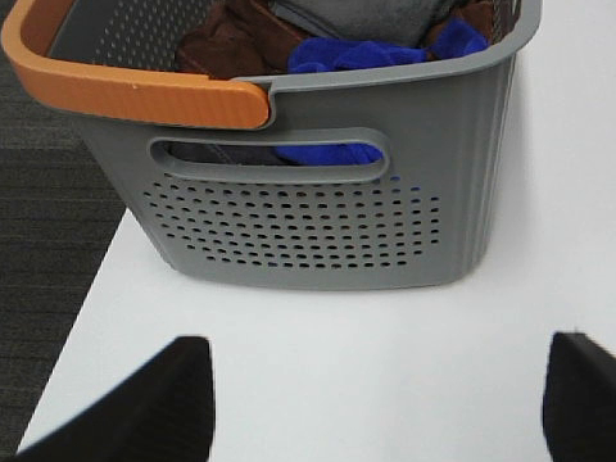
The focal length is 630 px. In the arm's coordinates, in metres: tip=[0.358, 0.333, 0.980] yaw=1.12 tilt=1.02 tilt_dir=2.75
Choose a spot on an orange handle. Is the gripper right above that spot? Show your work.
Orange handle: pixel (111, 81)
Where the gripper would land: below the image
Error right in the image ≈ -0.121 m
Error up in the image ≈ 0.167 m
Image right, in the arm's axes = (cos(yaw), sin(yaw)) = (cos(1.12), sin(1.12)) = (0.436, 0.900)
Image up, in the arm's axes = (-sin(yaw), cos(yaw)) = (-0.900, 0.436)
Move = error right × image right + error up × image up = -0.121 × (0.436, 0.900) + 0.167 × (-0.900, 0.436) = (-0.203, -0.036) m
New position = tip + move = (0.358, 0.333) + (-0.203, -0.036) = (0.155, 0.297) m
Length of the move = √((-0.203)² + (-0.036)²) = 0.206 m
Lined up (within 0.02 m)? 0.206 ≥ 0.02, so no
